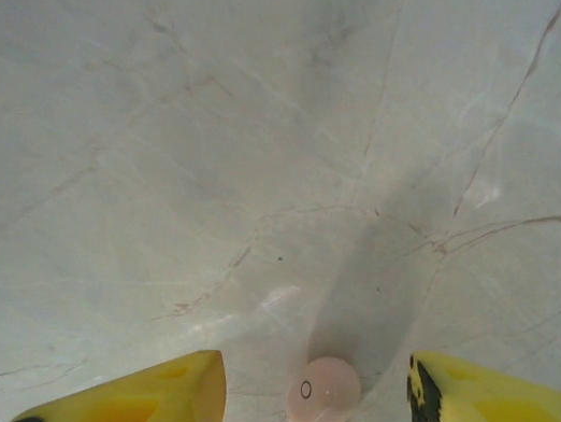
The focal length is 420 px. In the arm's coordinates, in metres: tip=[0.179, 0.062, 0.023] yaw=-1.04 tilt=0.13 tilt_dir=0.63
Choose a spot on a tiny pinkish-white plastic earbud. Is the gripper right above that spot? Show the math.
Tiny pinkish-white plastic earbud: pixel (322, 397)
Where the gripper would land: (316, 330)
Offset right in the picture ≈ 0.001 m
Offset up in the picture ≈ -0.014 m
Picture right, in the arm's axes = (cos(yaw), sin(yaw)) = (cos(-1.04), sin(-1.04)) = (0.506, -0.862)
Picture up, in the arm's axes = (-sin(yaw), cos(yaw)) = (0.862, 0.506)
Move = offset right · picture right + offset up · picture up = 0.001 · (0.506, -0.862) + (-0.014) · (0.862, 0.506) = (-0.012, -0.008) m
Goal = tip + move = (0.179, 0.062) + (-0.012, -0.008) = (0.167, 0.054) m
Distance to move = √((-0.012)² + (-0.008)²) = 0.014 m
Lined up (within 0.02 m)? 0.014 < 0.02, so yes
